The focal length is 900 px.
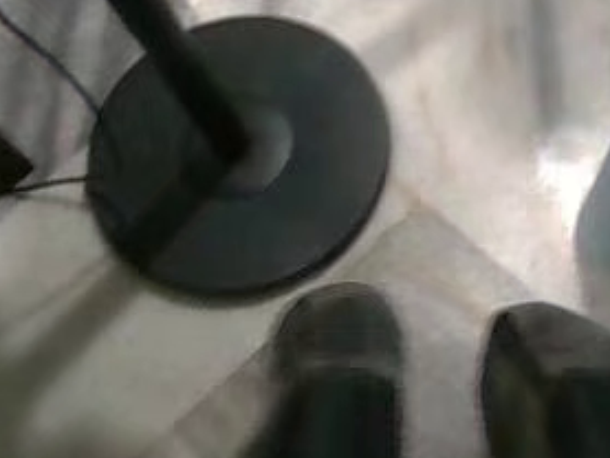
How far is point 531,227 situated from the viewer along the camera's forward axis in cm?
78.0

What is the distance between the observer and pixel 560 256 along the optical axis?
30.08 inches

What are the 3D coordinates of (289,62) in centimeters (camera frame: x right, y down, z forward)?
(-1.4, -15.8, 87.3)

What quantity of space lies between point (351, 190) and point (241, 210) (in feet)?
0.339

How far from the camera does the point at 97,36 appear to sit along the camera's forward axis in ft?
3.151

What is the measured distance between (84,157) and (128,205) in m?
0.093

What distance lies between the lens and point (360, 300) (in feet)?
0.371

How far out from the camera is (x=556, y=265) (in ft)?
2.499

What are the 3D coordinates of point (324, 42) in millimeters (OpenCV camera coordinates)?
(20, -178, 873)

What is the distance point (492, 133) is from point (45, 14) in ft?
1.615

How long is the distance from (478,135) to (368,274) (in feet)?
0.544

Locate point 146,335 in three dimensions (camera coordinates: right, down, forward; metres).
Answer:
(-0.146, 0.100, 0.842)

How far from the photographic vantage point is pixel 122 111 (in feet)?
2.870

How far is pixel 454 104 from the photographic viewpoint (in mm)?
842

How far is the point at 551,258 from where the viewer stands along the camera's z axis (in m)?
0.765

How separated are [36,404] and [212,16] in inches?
16.47

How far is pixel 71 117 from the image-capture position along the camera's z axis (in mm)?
934

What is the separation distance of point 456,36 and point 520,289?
264mm
